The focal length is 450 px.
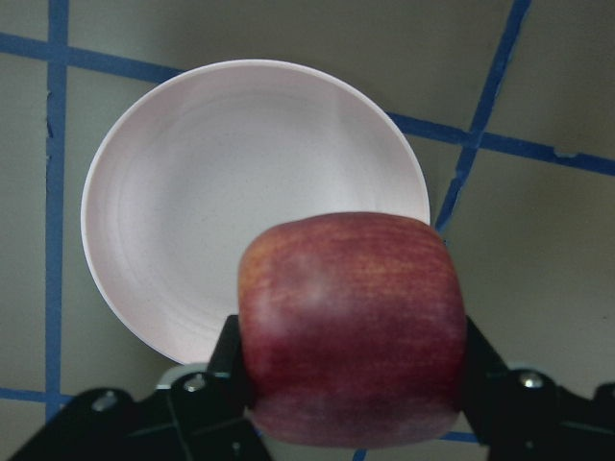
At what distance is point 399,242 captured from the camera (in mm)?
136

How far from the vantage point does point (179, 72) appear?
246mm

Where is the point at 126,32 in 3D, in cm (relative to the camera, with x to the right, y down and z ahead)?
(-10.0, -10.4, 23.6)

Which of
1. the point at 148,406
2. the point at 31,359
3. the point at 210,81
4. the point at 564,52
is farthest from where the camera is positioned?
the point at 31,359

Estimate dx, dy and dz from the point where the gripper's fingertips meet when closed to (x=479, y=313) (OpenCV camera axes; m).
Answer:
(0.106, 0.022, 0.164)

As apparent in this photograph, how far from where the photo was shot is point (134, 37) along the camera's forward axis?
0.24 metres

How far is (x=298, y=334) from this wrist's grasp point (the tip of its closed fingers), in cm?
3.9

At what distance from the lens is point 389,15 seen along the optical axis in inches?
9.57

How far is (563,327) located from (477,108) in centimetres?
18.4

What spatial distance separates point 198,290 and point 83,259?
0.07 meters

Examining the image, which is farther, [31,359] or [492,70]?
[31,359]

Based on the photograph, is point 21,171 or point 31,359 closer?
point 21,171

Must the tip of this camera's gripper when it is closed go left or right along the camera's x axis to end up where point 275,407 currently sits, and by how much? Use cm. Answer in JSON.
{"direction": "left", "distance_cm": 2.3}

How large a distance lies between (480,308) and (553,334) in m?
0.07

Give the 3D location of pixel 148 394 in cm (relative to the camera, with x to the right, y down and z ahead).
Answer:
(-12.1, 12.0, 32.7)

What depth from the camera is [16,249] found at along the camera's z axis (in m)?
0.28

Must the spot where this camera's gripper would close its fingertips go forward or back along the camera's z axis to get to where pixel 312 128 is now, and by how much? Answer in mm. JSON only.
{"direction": "forward", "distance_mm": 96}

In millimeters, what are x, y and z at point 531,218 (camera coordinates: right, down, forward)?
(143, -7, 297)

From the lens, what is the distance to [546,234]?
0.993 ft

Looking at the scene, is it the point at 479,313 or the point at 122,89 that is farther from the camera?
the point at 479,313

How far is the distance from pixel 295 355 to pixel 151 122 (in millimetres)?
165

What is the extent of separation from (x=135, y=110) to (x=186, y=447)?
0.616 feet

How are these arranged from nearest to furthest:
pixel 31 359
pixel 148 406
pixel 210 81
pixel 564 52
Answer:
pixel 148 406 → pixel 210 81 → pixel 564 52 → pixel 31 359

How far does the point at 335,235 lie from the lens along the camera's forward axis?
137 mm

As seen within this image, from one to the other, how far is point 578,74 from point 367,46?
0.416ft

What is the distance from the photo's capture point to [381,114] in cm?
23.4

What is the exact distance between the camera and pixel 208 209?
0.892 ft
